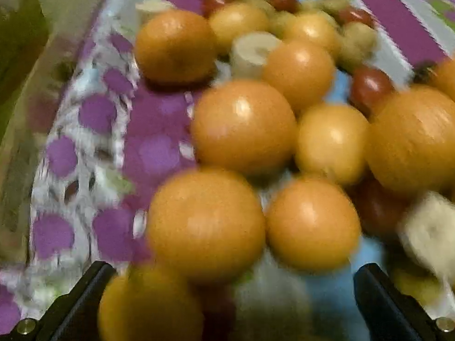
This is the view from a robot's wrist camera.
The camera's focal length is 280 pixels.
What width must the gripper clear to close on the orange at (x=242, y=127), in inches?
1.5 in
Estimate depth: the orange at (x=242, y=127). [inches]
3.8 in
